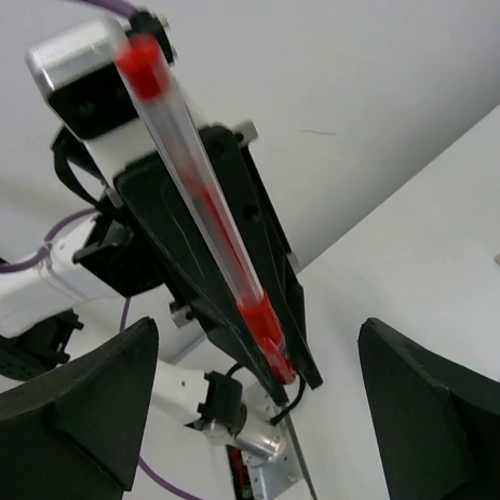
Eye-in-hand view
Input: Hey, is the pen near (200, 206) within 10 centimeters of your fingertips right now?
[A] Yes [B] No
Output: A
